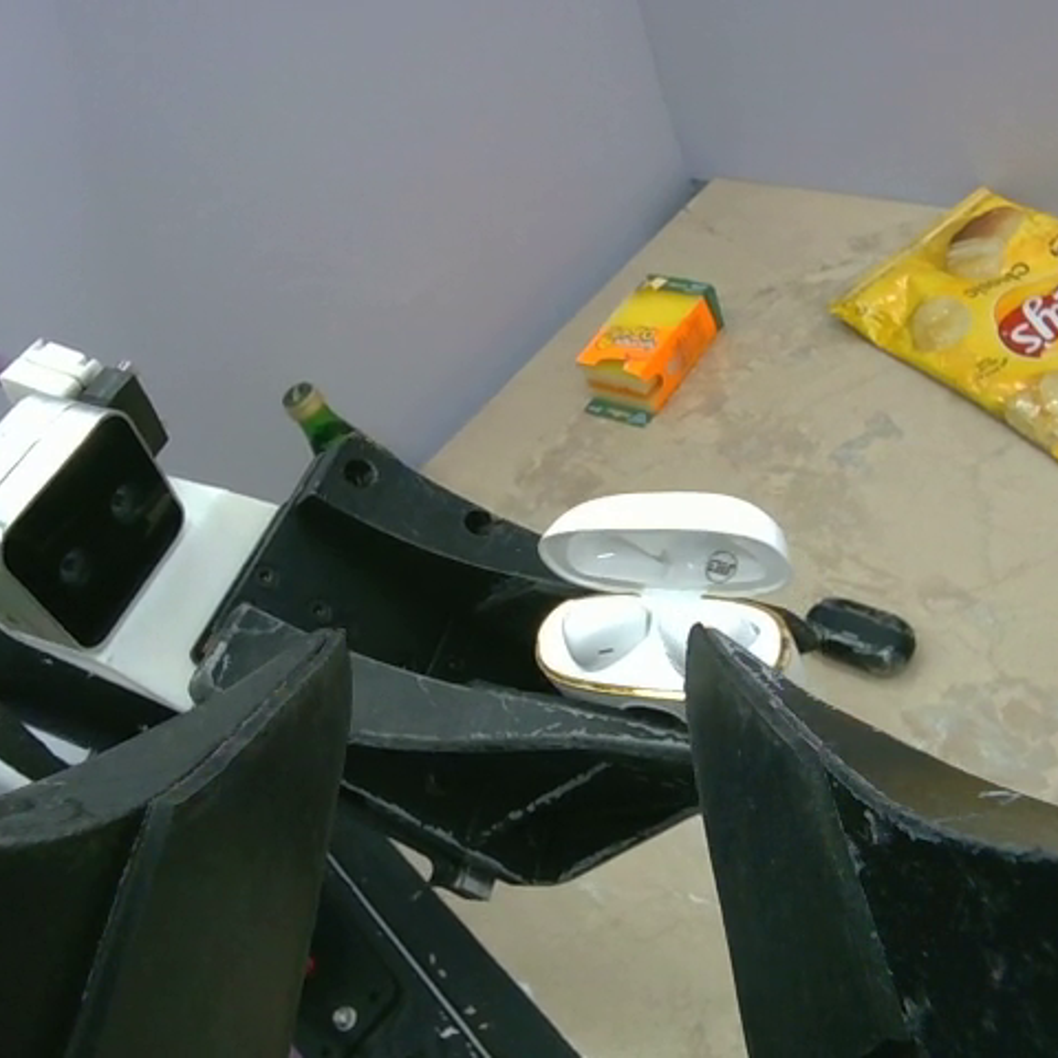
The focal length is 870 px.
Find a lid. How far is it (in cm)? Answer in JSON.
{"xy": [640, 541], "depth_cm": 17.6}
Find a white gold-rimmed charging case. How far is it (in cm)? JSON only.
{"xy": [693, 552], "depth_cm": 17.2}
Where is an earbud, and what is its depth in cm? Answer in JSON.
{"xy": [605, 629], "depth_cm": 17.5}
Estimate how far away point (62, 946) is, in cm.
5.7
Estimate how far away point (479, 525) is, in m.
0.21
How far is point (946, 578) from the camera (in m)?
0.55
